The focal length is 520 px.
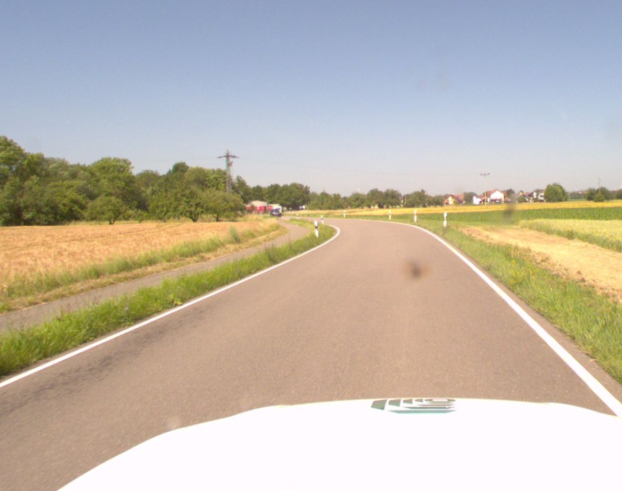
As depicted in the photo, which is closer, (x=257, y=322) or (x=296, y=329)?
(x=296, y=329)

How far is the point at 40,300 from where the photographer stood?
12933mm

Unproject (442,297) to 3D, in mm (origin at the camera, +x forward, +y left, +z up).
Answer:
(8159, -2146, -834)

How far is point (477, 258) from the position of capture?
1278cm

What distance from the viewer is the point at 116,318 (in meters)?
8.44

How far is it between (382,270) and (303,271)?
87.7 inches

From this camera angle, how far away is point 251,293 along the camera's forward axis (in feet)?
34.5

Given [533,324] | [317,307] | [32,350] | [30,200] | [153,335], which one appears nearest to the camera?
[533,324]

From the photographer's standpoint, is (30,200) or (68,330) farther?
(30,200)

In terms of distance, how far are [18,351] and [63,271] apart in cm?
990

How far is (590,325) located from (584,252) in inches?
630

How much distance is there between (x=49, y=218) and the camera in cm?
8772

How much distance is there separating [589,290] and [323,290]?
4.98 m

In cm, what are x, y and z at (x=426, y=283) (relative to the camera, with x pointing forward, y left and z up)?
(988, -228, -72)

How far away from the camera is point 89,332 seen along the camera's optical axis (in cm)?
778

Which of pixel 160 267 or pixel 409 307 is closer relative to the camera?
pixel 409 307

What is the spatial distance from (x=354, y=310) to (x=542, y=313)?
2638 mm

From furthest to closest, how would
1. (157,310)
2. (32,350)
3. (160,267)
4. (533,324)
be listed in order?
1. (160,267)
2. (157,310)
3. (32,350)
4. (533,324)

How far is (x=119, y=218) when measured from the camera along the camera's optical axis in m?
81.2

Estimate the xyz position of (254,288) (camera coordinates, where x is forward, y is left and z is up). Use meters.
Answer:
(11.14, 1.05, -0.86)

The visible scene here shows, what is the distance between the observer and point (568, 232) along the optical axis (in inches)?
1065

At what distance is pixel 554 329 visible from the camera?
5811 mm

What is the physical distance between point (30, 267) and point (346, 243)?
11.8 meters
